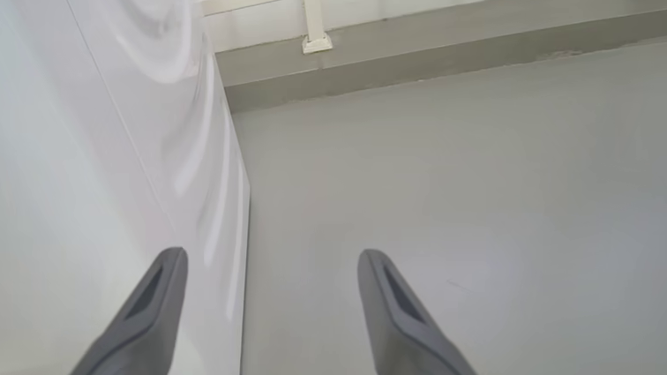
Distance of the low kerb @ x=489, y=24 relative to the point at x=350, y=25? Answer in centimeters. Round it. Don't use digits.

twenty-nine centimetres

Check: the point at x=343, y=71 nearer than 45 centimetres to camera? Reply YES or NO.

NO

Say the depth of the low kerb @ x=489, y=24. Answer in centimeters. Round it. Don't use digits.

ninety-six centimetres

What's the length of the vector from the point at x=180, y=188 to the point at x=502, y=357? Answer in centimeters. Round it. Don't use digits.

thirty-eight centimetres

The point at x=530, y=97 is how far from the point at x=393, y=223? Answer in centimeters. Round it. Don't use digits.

forty centimetres

